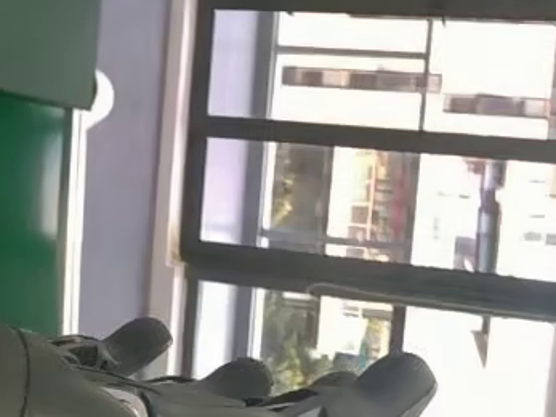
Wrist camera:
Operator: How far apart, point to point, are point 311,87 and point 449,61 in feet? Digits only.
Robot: 1.5
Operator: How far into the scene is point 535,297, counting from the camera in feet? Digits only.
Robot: 7.4
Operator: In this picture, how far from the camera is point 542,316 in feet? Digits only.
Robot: 7.3
